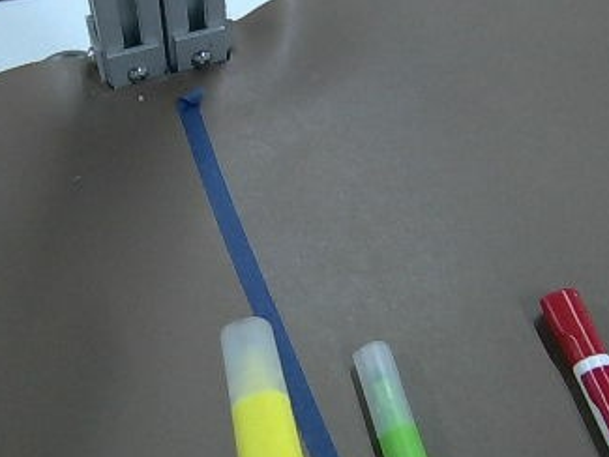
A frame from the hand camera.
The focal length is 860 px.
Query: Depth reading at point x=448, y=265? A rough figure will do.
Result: Close to 382 mm.
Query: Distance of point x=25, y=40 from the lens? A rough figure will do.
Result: Maybe 601 mm.
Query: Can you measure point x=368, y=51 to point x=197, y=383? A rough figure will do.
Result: That's roughly 203 mm.
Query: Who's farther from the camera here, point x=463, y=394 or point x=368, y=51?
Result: The more distant is point x=368, y=51.
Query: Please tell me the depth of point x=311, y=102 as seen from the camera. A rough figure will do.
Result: Close to 433 mm.
